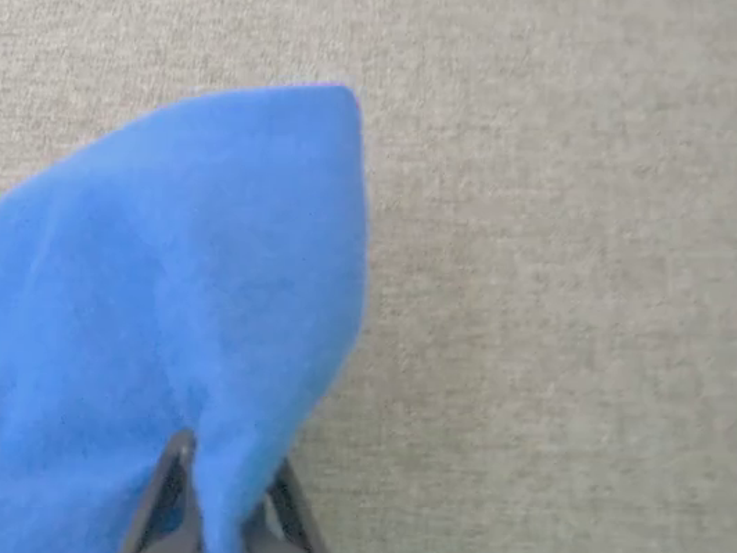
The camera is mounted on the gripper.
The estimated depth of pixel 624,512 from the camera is 0.151 meters.
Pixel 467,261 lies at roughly 0.175 meters from the camera.
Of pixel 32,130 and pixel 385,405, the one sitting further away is pixel 32,130.
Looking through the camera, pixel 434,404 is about 0.157 meters away.
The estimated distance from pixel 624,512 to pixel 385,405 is 0.053 meters.
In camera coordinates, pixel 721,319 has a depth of 0.174 meters.
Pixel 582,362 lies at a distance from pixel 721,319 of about 0.034 meters.
